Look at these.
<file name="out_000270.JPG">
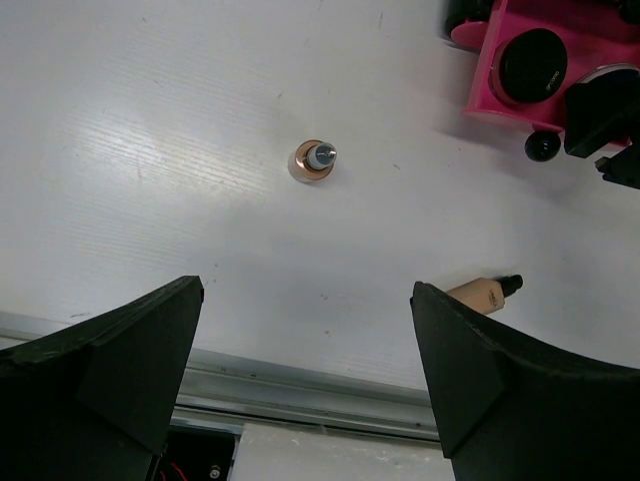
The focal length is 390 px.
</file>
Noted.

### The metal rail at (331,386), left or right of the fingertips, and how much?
The lateral move that lines the hand up with the metal rail at (331,386) is 1.8 cm right.

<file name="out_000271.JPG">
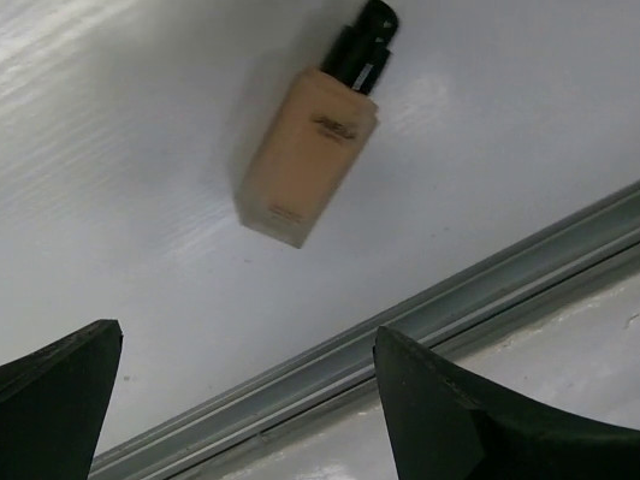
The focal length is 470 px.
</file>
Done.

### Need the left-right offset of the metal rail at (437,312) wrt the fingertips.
The left/right gap between the gripper fingers and the metal rail at (437,312) measures 11.4 cm right.

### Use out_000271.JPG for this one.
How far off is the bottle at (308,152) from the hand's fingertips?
Straight-line range from the fingertips to the bottle at (308,152): 8.5 cm.

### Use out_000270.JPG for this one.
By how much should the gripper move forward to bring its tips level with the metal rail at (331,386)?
For the fingertips to be even with the metal rail at (331,386), the arm must advance 7.5 cm.

